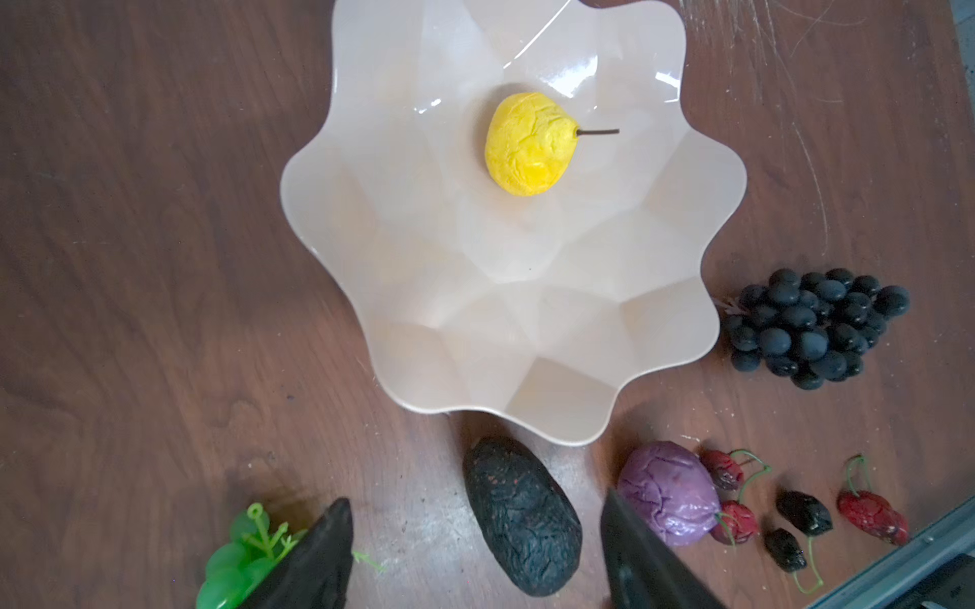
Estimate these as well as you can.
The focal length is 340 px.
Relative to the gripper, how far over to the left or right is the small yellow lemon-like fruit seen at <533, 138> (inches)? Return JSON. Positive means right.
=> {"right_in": 1.3}
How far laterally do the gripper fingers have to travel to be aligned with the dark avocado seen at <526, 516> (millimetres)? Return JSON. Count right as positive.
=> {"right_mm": 27}
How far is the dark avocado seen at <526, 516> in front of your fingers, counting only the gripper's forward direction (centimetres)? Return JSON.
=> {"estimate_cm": 6.0}
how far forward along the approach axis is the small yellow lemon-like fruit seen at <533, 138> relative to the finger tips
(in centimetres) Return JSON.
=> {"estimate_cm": 15.4}
